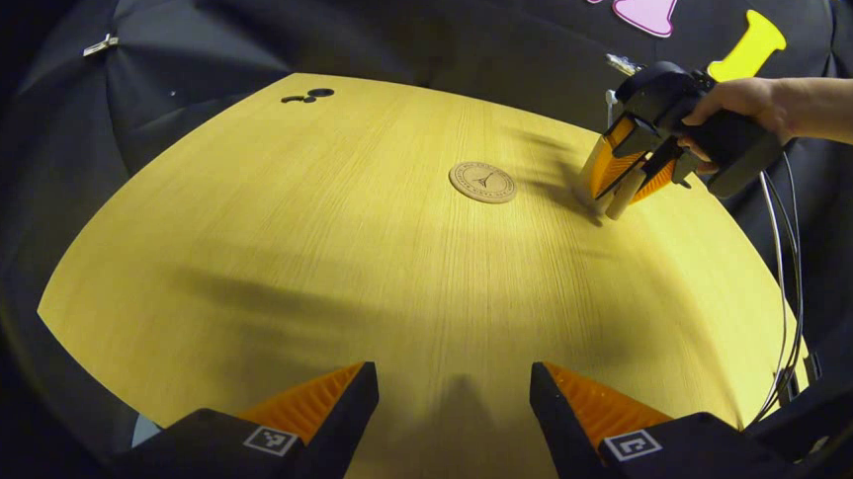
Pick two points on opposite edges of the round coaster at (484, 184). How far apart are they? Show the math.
Real size: about 8.9 cm
Opposite edges: (450, 171), (515, 193)
Size in the image = sqrt((515 - 450)^2 + (193 - 171)^2) = 69 px
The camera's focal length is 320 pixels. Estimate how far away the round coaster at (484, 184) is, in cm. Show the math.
Distance = focal length * real size / size in the image = 320 * 8.9 / 69 = 41.3 cm
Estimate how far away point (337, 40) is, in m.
0.514
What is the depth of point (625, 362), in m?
0.229
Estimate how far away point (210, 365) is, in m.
0.146
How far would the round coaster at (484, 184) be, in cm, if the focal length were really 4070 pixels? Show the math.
Distance = focal length * real size / size in the image = 4070 * 8.9 / 69 = 525.0 cm
